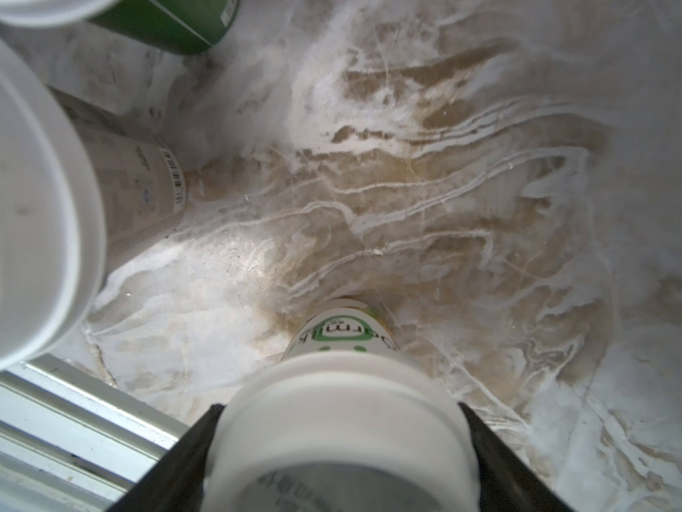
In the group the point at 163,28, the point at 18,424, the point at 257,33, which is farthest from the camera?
the point at 18,424

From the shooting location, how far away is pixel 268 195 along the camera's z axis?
12.3 centimetres

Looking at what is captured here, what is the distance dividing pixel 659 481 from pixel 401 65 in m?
0.260

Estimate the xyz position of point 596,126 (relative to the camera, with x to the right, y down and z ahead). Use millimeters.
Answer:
(106, -50, 119)

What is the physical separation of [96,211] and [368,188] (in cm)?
9.1

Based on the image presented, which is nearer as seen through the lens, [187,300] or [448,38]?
[448,38]

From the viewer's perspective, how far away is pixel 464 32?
0.359ft

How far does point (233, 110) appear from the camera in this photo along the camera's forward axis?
0.115m

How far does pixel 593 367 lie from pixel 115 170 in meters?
0.218

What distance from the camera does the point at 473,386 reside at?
151 mm

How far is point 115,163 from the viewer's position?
0.255 feet

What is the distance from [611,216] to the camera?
0.129 metres

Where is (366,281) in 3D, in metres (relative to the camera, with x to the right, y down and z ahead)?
(0.012, 0.011, 0.134)

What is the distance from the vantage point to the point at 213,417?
3.32 inches

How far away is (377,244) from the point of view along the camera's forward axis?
130mm

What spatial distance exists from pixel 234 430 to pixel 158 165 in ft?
0.277

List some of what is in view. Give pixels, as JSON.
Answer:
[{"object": "upright yogurt cup", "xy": [343, 447]}]

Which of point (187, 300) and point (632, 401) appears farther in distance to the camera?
point (632, 401)
